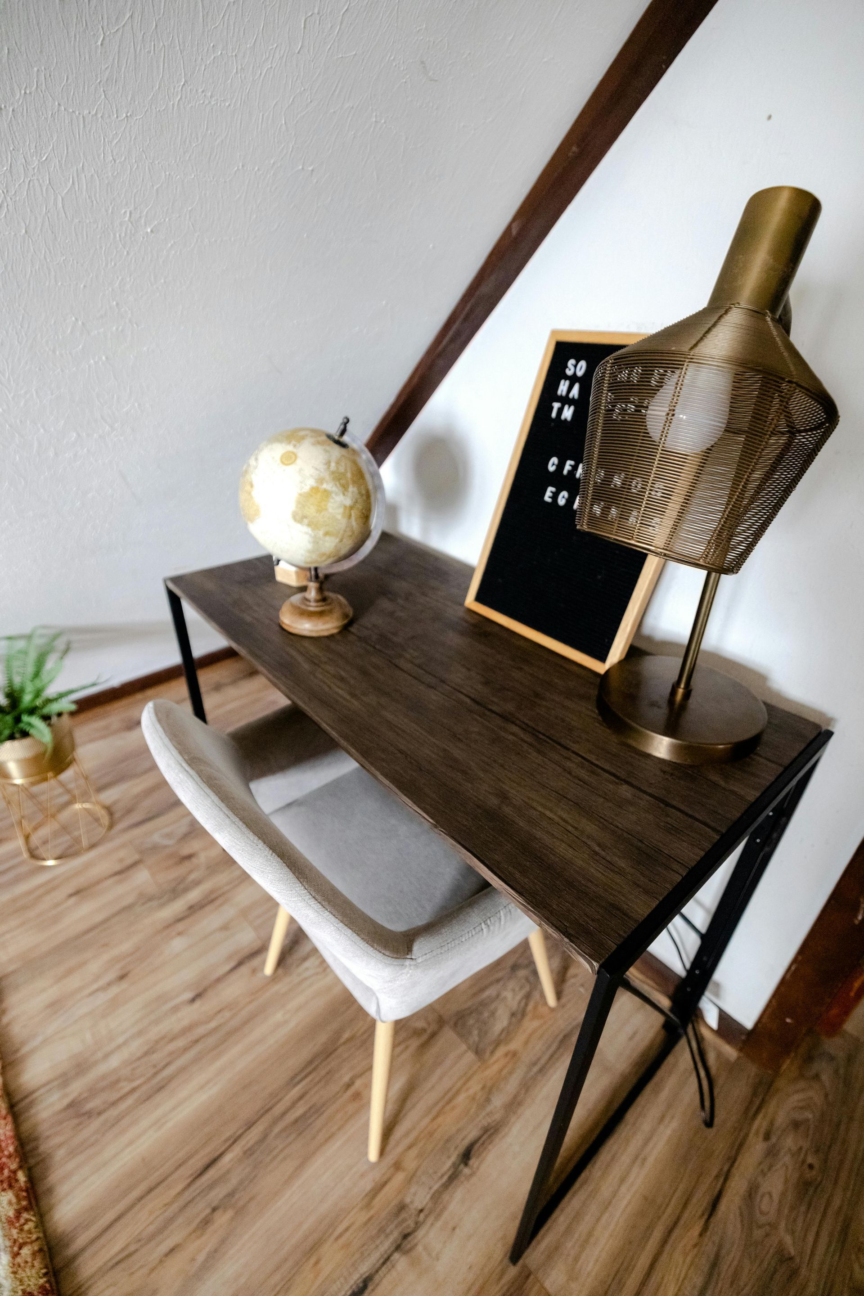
- Sanity check: how long is the gold lamp really, in cm?
- Looks like 52.8 centimeters.
- would the gold lamp be more than 50 centimeters across
(yes/no)
- No.
- Need the farther of the gray chair seat cushion at x=377, y=852 and the lamp gold top cylinder from the camera.
- My answer is the gray chair seat cushion.
- Give me the width of the world globe sphere, please. (in cm)
- About 19.5 centimeters across.
- the lamp gold top cylinder broader than 14 centimeters
(yes/no)
- No.
- Which one is closer up, the desk or the world globe sphere?
- The closer one is the desk.
